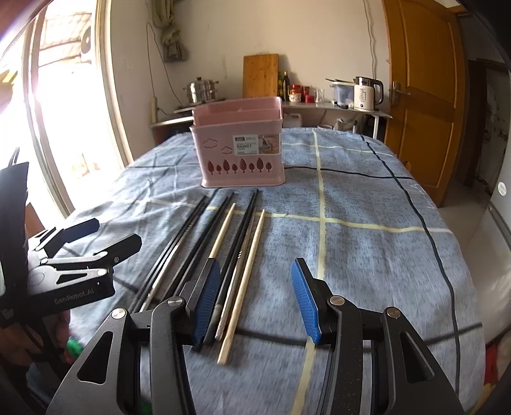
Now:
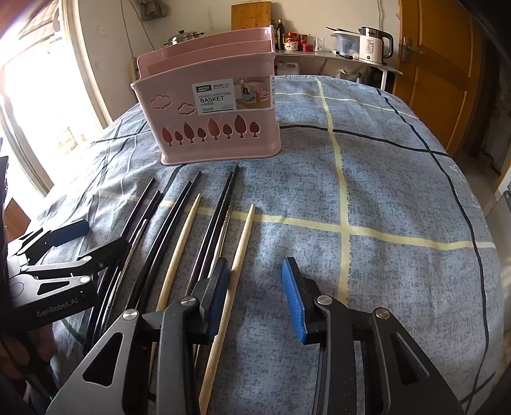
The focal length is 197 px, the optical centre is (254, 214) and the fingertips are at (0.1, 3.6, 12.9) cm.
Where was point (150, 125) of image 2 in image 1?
[200, 159]
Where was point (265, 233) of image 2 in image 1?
[276, 221]
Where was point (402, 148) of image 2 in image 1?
[371, 177]
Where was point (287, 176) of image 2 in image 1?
[289, 195]
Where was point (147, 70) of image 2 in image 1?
[198, 119]
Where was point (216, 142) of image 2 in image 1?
[243, 174]
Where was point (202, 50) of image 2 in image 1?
[237, 112]
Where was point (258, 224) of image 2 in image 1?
[270, 217]
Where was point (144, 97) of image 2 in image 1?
[199, 139]
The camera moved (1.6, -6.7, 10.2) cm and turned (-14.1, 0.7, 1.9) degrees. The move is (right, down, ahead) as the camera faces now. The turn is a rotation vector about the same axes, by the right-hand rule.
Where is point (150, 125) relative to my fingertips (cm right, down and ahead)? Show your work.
In image 1: (200, 159)
Lens distortion: too large to triangulate
Estimated depth ≈ 18.3 cm
Right of the camera ≈ -11.6 cm
Down from the camera ≈ -10.0 cm
Offset = (right, down, depth) - fingertips = (-11.6, -10.0, 18.3) - (0.1, 3.6, 12.9) = (-11.7, -13.6, 5.4) cm
Between the fingers? no
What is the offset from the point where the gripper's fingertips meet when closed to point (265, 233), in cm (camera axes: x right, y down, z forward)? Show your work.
In image 1: (276, 221)
Lens distortion: small
With the camera's turn undone = (276, 221) rotated by (14.1, -0.7, -1.9) degrees = (273, 171)
Shift in y = 171 - 233 = -62 px
Pixels from centre = 171 - 214 = -43 px
Depth = (focal length * move down - pixels from centre * move ahead) / shift = (197 * (-6.7) - (-43) * 10.2) / (-62) = (-1319.9 - (-438.6)) / (-62) = -881.3 / (-62) = 14.2 cm
Right of the camera = (x - centre x) * depth / focal length = (265 - 254) * 14.2 / 197 = 0.8 cm
Down from the camera = (y - centre y) * depth / focal length = (233 - 214) * 14.2 / 197 = 1.4 cm
Offset = (right, down, depth) - fingertips = (0.8, 1.4, 14.2) - (0.1, 3.6, 12.9) = (0.7, -2.2, 1.3) cm
Between the fingers? no
